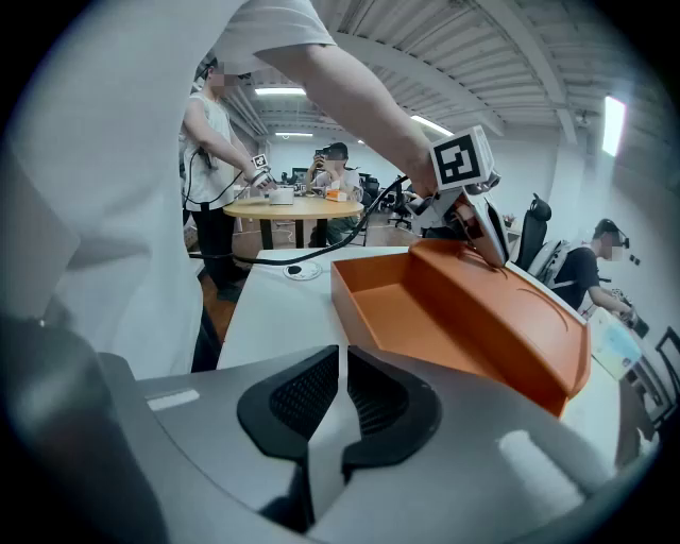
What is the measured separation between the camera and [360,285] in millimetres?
246

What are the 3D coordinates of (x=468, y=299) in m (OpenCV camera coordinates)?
(0.152, 0.037, 0.162)

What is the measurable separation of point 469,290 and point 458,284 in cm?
1.6

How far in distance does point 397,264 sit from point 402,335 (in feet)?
0.368

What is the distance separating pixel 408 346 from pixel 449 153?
0.259 metres

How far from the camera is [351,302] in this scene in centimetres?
16.0

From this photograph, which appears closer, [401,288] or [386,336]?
[386,336]

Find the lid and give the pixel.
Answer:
(510, 309)

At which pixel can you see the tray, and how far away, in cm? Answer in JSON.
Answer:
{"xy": [409, 320], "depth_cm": 20.1}

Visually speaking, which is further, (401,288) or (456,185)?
(401,288)

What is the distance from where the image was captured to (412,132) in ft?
0.616

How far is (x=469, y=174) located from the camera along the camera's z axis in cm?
15.6

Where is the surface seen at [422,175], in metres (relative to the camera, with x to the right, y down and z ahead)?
(0.131, -0.151, 0.224)

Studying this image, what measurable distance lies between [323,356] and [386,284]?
0.194 metres

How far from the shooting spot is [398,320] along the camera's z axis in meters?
0.202

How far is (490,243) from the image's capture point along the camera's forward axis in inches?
6.97

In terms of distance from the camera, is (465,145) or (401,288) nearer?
(465,145)

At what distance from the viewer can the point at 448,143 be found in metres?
0.163

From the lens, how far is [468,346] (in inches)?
6.20
